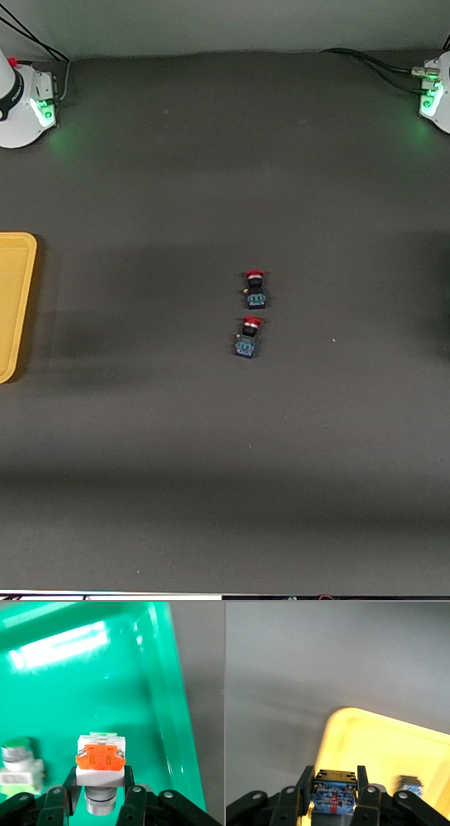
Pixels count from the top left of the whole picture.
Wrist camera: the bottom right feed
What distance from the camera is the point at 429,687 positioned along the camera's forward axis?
28.4 centimetres

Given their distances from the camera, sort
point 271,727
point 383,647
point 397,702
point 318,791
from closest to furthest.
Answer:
point 318,791
point 383,647
point 397,702
point 271,727

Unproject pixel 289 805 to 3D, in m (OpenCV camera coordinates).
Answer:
(-0.027, 0.050, 0.100)

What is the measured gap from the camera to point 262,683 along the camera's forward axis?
297 mm

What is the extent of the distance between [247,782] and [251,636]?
0.264 m

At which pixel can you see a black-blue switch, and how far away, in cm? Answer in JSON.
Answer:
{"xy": [334, 792], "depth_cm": 13.9}

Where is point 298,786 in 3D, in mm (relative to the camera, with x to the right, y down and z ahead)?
(-27, 50, 126)

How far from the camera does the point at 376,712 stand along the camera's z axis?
299 millimetres

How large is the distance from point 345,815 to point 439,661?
0.259 m

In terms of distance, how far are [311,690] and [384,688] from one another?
0.391ft

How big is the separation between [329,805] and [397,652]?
234 millimetres

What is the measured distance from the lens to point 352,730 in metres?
0.309

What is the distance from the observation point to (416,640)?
0.267 m

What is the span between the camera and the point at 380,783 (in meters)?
0.334

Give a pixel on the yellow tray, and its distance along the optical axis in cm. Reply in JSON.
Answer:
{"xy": [389, 741], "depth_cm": 31.1}

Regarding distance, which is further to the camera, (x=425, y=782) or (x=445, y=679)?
(x=425, y=782)

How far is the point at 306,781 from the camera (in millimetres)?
133

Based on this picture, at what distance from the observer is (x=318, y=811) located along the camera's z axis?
0.134m

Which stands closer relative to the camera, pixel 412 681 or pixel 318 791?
pixel 318 791
